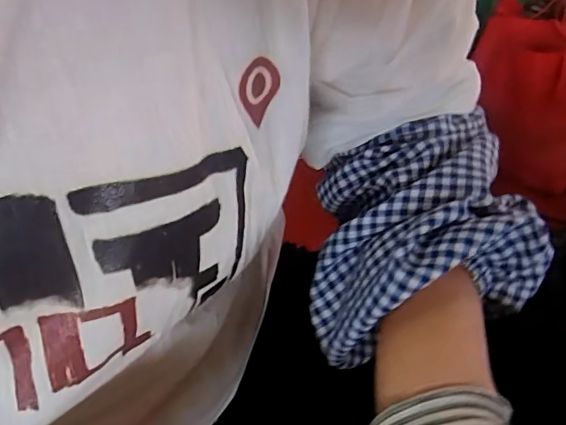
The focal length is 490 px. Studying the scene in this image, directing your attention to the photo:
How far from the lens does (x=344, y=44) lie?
0.223 meters

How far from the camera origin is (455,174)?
0.273 m

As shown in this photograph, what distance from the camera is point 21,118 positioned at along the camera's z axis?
0.157 meters

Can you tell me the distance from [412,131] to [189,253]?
0.172 m

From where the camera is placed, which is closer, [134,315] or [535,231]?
[134,315]

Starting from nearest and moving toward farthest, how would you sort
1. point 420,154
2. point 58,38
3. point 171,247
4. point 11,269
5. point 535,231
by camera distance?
point 58,38, point 11,269, point 171,247, point 535,231, point 420,154

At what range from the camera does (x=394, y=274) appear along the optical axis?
24.6cm

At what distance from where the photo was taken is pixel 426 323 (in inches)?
10.01

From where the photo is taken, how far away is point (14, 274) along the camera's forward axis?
0.574 feet

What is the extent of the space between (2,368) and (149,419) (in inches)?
3.85

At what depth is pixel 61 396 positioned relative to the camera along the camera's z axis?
0.654 ft

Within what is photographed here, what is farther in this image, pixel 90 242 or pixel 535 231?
pixel 535 231

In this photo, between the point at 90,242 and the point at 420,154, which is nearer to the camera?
the point at 90,242

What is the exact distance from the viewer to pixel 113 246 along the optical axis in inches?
7.26

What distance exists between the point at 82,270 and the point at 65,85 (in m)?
0.068

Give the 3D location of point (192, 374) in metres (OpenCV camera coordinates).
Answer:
(-0.051, 0.091, 0.287)

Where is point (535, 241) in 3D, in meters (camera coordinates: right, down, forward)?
(0.130, 0.014, 0.255)

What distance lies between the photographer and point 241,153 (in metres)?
0.203

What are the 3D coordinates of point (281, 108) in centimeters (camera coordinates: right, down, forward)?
(0.0, -4.6, 21.2)

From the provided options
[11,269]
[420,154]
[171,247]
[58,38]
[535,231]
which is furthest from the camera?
[420,154]

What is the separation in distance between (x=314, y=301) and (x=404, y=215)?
7.6 centimetres

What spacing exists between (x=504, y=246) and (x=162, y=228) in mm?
183

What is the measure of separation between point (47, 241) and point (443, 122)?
0.236 m
